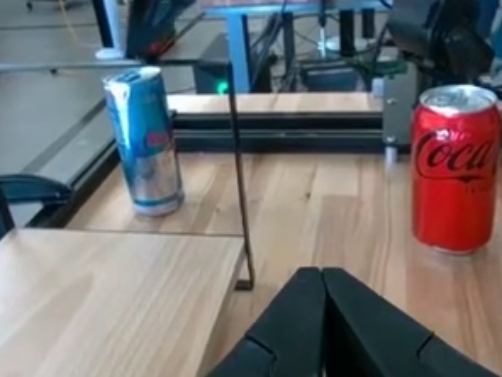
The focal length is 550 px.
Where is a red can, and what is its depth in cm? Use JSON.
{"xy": [457, 118], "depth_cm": 38.4}
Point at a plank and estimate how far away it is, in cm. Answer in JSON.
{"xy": [72, 326], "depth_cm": 34.2}
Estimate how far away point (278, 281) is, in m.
0.436
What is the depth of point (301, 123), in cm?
66.4
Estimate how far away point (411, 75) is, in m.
0.638
